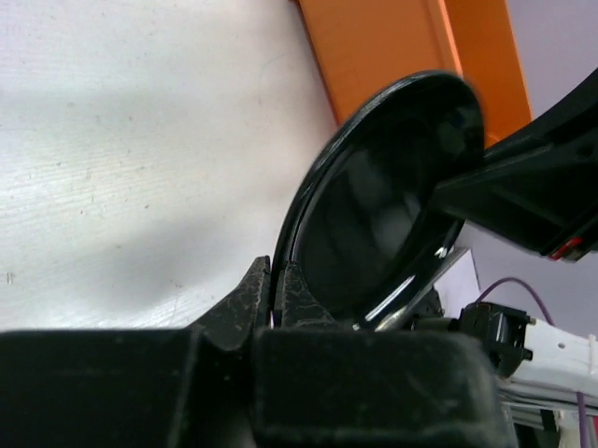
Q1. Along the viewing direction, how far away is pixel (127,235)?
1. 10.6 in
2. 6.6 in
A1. 1.

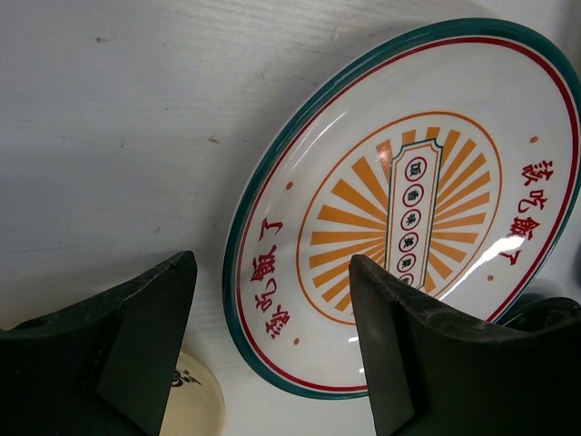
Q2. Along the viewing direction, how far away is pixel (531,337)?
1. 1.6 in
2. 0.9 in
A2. 1.

